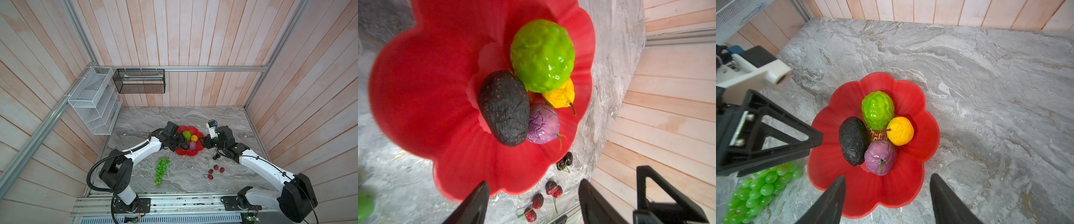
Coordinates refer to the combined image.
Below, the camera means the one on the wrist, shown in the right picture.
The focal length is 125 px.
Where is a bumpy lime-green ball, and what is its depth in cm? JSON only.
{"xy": [877, 110], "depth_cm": 23.1}
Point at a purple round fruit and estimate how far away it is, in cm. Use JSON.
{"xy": [879, 157], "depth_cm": 20.4}
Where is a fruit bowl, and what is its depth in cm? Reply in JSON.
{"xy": [832, 174], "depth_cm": 22.9}
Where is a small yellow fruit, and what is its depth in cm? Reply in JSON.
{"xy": [900, 131], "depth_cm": 22.0}
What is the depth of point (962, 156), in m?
0.228
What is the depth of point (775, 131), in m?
0.184
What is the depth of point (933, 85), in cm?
30.5
